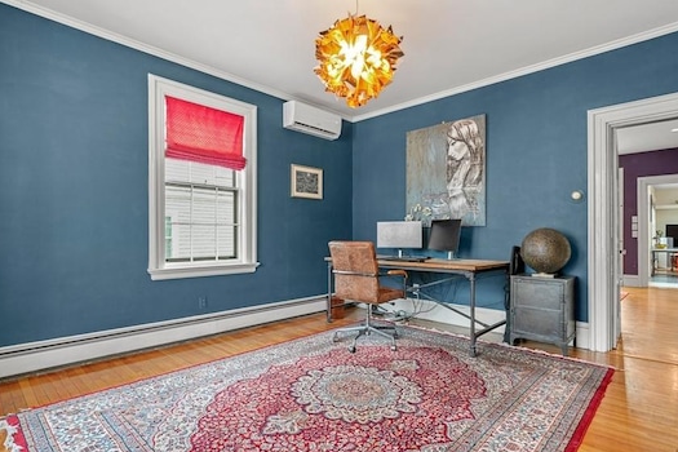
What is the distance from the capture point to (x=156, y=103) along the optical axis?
3455 millimetres

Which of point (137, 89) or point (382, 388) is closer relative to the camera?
point (382, 388)

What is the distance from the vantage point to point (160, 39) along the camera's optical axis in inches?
129

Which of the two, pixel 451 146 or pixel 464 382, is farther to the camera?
pixel 451 146

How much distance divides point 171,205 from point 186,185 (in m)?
0.26

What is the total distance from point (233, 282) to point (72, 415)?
1984mm

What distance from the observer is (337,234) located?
5.15 metres

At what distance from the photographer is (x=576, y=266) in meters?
3.35

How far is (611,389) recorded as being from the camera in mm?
2362

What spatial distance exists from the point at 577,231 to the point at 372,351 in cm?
224

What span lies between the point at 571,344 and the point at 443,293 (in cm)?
142

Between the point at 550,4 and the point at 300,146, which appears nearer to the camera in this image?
the point at 550,4

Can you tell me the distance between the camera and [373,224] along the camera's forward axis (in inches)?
200

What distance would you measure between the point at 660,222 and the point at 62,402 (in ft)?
52.6

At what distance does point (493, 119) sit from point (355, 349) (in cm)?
285

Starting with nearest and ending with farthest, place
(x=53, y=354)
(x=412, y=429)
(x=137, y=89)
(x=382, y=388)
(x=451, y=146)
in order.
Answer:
1. (x=412, y=429)
2. (x=382, y=388)
3. (x=53, y=354)
4. (x=137, y=89)
5. (x=451, y=146)

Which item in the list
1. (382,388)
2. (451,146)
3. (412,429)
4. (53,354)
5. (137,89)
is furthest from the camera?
(451,146)

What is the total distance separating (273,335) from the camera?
377cm

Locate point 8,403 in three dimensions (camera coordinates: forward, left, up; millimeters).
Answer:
(2279, 2062, -1112)

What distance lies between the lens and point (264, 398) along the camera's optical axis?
89.0 inches

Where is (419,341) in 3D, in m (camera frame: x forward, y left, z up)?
(3.45, -0.78, -1.13)

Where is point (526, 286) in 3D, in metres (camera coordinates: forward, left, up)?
(3.28, -1.74, -0.56)

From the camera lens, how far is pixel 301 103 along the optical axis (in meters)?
4.45
